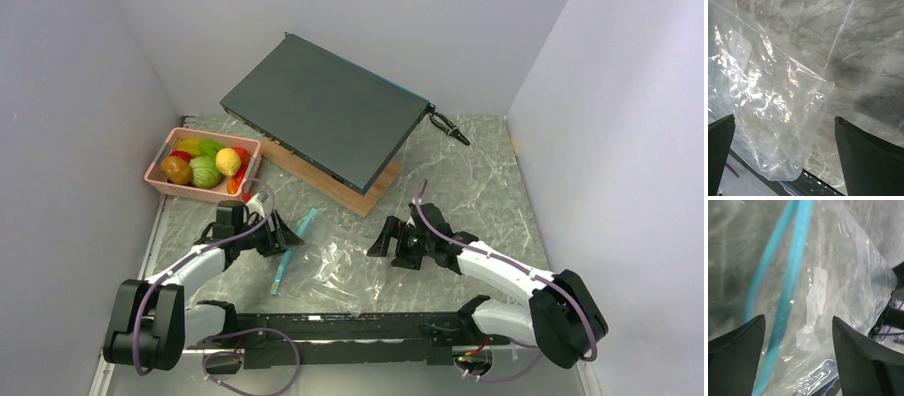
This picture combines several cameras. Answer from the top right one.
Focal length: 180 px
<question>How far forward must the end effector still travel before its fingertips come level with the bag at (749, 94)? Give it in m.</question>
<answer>0.095 m.</answer>
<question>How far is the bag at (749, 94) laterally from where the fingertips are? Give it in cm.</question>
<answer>5.8 cm to the left.</answer>
